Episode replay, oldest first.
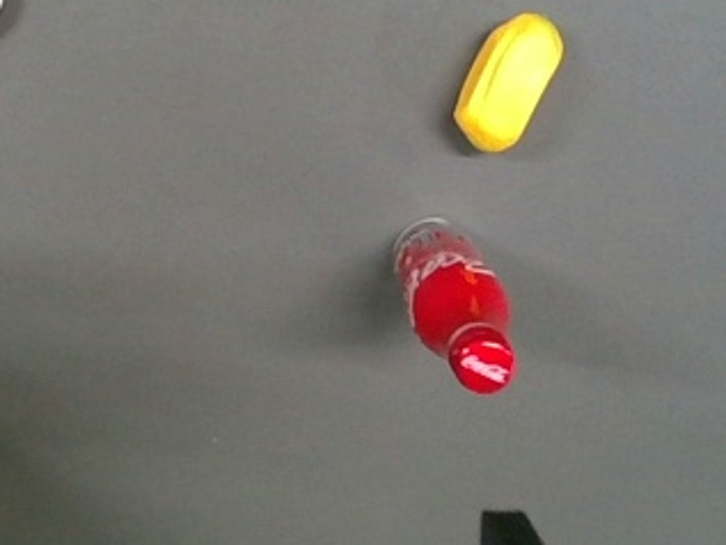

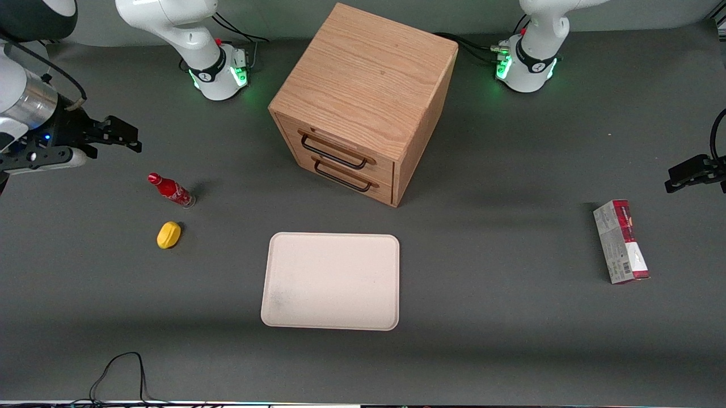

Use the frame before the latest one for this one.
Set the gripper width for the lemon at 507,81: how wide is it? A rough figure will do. about 5 cm
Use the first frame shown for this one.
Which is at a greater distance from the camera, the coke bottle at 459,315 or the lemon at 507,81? the lemon
